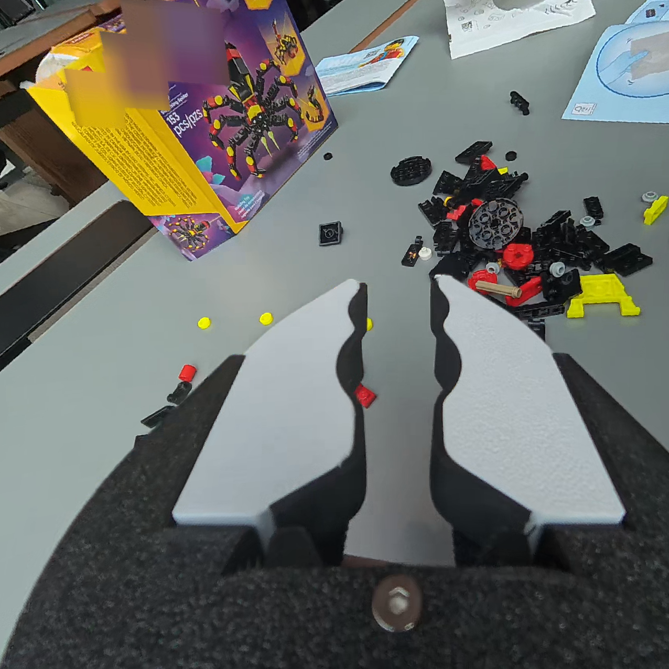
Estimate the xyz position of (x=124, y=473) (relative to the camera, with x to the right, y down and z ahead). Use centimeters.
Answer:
(-3.3, 2.2, 7.6)

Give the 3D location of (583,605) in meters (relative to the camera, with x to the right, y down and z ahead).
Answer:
(0.029, 0.032, 0.047)

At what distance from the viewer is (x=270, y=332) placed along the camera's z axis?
104 millimetres

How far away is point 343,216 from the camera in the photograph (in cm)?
31.5

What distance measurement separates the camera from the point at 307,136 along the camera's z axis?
0.378 meters

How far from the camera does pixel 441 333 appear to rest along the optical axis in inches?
3.90

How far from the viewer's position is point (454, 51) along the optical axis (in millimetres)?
406

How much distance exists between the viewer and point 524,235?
8.89 inches

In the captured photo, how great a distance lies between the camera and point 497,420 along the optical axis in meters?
0.075

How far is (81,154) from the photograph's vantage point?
7.347ft

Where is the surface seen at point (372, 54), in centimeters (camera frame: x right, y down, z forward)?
(4.7, -33.0, 47.6)

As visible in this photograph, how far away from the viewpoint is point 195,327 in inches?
11.94
